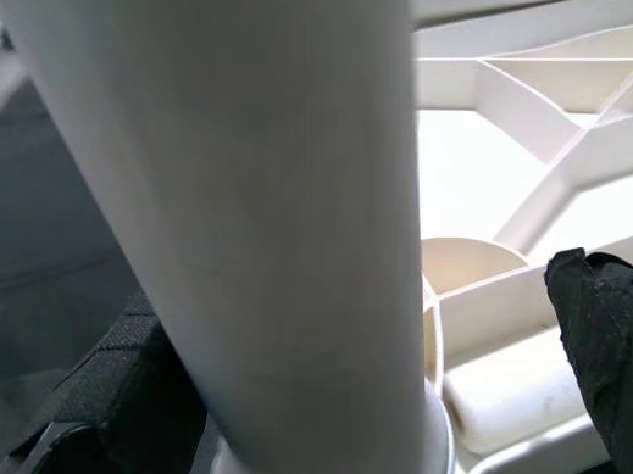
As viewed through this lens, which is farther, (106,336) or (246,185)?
(106,336)

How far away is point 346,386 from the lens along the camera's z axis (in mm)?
68

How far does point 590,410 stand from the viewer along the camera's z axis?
8.1 cm

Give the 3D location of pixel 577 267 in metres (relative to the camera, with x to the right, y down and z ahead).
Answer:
(0.046, 0.005, 0.085)

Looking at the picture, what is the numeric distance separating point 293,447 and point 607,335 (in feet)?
0.169

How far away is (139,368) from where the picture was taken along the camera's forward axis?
6.8 cm

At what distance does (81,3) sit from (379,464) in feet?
0.247

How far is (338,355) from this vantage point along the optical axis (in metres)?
0.064

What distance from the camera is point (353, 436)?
75 mm

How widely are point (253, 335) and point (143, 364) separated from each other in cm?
1.7

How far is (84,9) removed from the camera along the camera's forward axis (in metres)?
0.051

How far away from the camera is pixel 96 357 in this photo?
0.070 metres

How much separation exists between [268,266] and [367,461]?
0.042 m

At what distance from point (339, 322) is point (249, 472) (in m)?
0.039

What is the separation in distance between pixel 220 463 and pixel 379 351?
0.044 metres

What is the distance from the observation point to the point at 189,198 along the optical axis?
54 millimetres

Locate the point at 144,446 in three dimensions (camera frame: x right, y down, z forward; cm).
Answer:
(-2.3, 2.8, 6.9)

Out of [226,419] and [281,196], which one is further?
[226,419]

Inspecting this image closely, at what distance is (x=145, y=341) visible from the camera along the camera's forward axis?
0.072 meters

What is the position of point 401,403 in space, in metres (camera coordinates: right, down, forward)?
(0.013, 0.026, 0.077)

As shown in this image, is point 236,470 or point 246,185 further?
point 236,470
